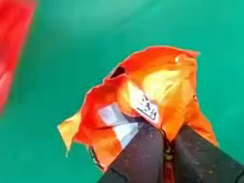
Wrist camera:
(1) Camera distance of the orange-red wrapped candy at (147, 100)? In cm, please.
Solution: Approx. 10.1 centimeters
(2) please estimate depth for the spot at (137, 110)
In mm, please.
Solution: Approx. 101 millimeters
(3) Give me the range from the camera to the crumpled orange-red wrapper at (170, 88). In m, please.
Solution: Approx. 0.101 meters
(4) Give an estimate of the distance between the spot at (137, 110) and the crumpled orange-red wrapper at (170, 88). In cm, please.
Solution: Approx. 1.1 centimeters
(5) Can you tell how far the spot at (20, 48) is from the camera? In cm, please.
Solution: Approx. 16.1 centimeters
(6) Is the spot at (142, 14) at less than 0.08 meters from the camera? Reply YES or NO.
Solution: NO
